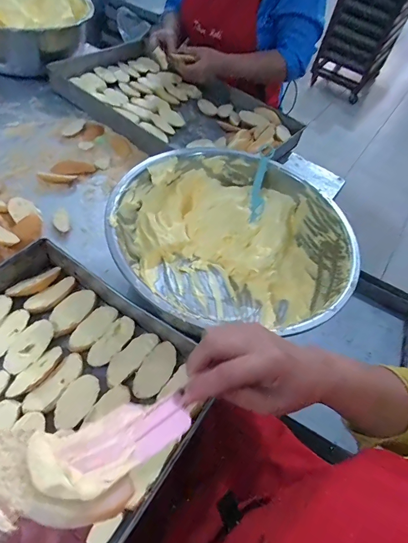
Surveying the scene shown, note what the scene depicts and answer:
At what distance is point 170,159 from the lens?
62.5 centimetres

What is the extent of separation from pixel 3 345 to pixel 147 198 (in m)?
0.324

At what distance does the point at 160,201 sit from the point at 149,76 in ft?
1.999

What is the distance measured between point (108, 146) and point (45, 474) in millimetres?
756

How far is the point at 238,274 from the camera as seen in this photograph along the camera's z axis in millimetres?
651

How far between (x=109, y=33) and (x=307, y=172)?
1.764 metres

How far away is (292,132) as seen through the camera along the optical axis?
0.943m

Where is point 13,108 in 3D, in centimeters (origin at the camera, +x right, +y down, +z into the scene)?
(-47.4, -40.7, 87.9)

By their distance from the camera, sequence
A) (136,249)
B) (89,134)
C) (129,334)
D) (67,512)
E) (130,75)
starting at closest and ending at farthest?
(67,512)
(129,334)
(136,249)
(89,134)
(130,75)

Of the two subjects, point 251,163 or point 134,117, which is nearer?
point 251,163

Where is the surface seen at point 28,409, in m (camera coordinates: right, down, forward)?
(-0.224, 0.176, 0.450)

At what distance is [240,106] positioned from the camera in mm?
990

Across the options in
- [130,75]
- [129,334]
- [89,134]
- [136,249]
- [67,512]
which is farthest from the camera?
[130,75]

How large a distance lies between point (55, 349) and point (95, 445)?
1.026 ft

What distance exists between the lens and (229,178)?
69.2 centimetres

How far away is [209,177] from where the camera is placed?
2.256 ft

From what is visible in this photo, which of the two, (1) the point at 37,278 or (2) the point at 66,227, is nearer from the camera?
(1) the point at 37,278

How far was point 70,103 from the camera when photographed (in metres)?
0.903

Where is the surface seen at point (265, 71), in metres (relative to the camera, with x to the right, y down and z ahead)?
(0.189, -0.619, 1.090)

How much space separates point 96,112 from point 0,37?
0.341 meters

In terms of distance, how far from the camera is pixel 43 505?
7.39 inches

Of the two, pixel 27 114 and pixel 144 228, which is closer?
pixel 144 228

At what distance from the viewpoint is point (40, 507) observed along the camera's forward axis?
187 millimetres
